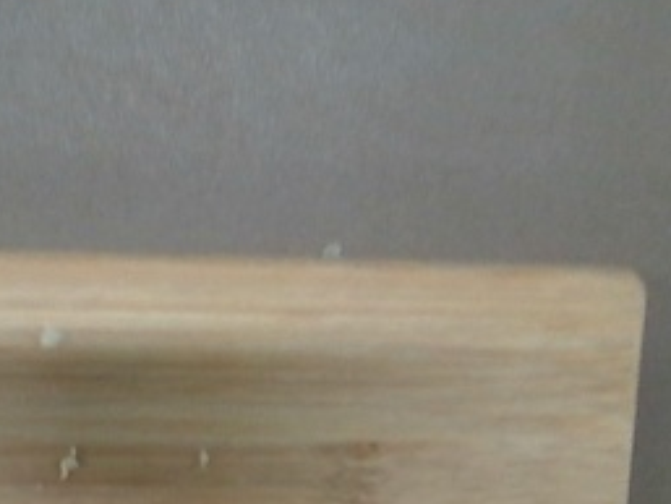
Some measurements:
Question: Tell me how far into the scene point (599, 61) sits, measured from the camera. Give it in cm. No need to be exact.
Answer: 22 centimetres from the camera.

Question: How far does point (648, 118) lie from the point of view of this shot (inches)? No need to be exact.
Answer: Estimated at 9 inches.

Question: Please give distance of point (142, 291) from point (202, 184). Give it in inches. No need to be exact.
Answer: Looks like 1 inch.

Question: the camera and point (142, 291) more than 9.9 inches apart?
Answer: No.

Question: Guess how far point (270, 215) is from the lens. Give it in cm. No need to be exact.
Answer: Approximately 21 centimetres.

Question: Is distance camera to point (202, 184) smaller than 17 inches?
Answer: Yes.

